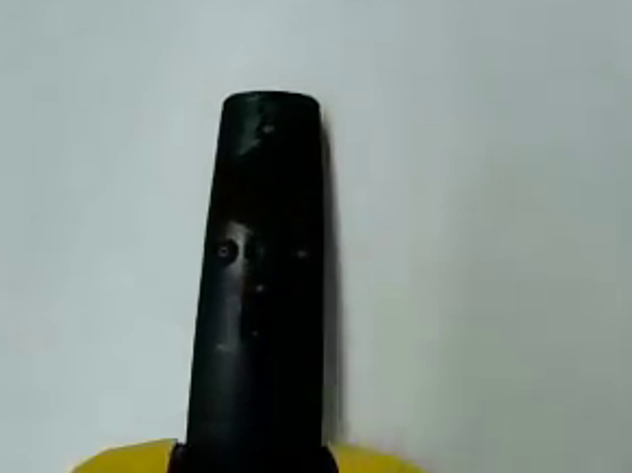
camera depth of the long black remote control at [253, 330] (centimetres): 12.1
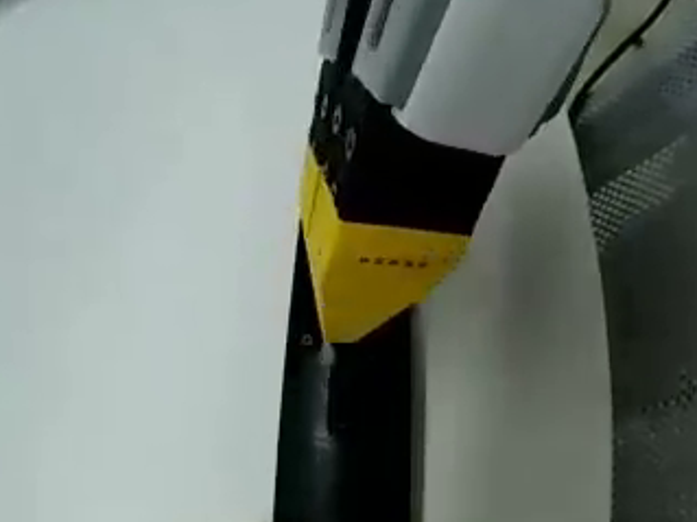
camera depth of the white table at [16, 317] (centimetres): 14.8
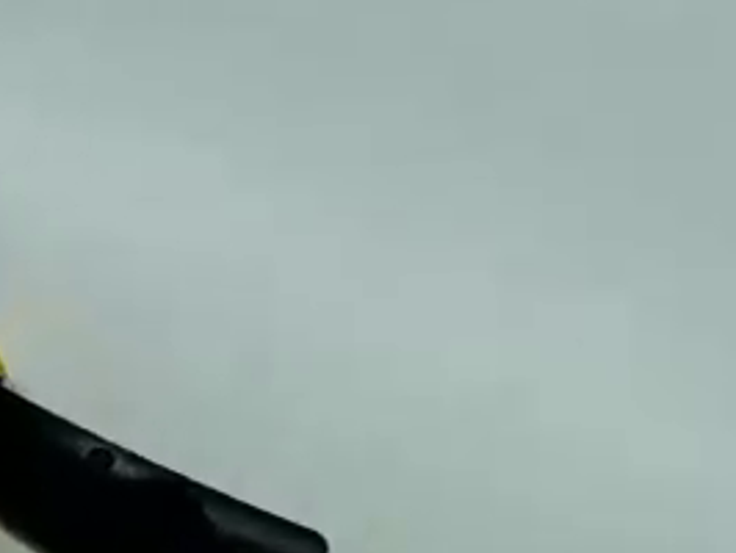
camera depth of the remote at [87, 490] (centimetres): 14.0
